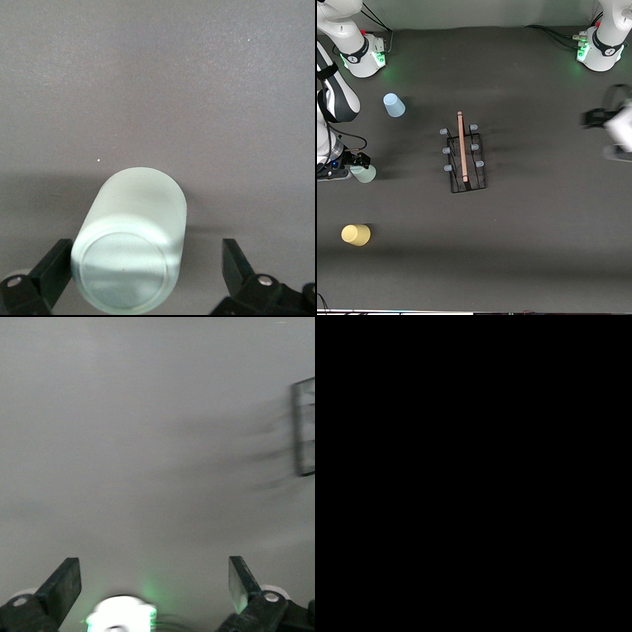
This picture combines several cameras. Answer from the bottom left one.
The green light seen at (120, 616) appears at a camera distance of 69.7 centimeters.
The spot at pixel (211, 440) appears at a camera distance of 56.8 centimeters.
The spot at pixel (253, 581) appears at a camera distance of 11.7 centimeters.
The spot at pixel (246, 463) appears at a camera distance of 59.3 centimeters.
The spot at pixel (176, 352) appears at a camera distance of 49.7 centimeters.
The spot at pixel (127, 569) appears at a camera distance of 69.8 centimeters.
